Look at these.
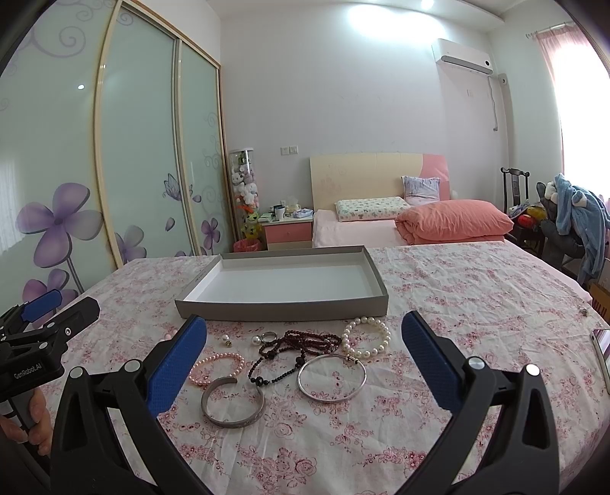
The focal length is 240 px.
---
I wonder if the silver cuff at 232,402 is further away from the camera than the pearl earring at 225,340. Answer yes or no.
no
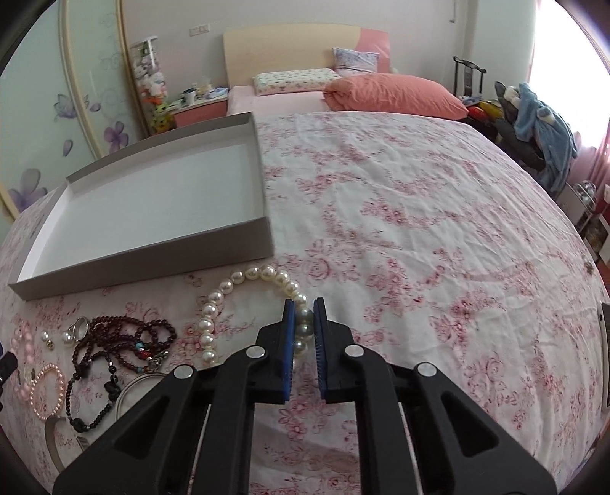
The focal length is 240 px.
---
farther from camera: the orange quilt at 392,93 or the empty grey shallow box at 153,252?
the orange quilt
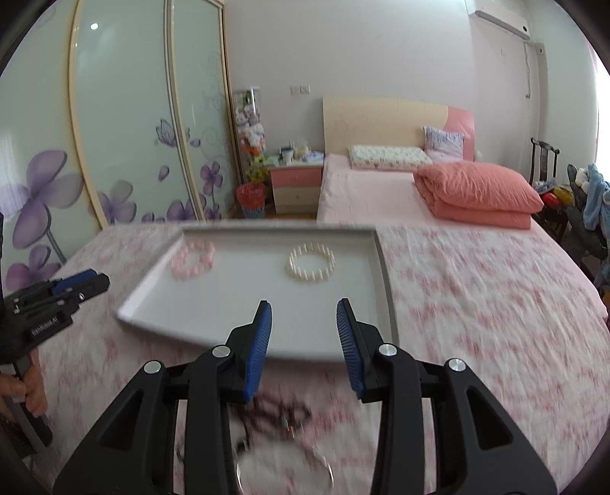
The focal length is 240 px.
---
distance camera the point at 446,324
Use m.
0.22 meters
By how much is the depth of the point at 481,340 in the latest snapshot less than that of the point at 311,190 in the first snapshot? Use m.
2.19 meters
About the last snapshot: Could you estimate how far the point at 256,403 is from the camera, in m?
0.17 meters
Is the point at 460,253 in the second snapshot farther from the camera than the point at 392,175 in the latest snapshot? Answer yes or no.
no
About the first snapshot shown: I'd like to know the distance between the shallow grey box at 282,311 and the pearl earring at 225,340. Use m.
0.09 meters
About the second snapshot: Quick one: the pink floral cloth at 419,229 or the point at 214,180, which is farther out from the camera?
the point at 214,180
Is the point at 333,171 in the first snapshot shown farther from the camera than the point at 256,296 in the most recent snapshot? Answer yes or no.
yes
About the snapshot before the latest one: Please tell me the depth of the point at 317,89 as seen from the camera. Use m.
1.42 meters
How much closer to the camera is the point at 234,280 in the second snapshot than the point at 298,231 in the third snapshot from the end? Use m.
2.00 meters
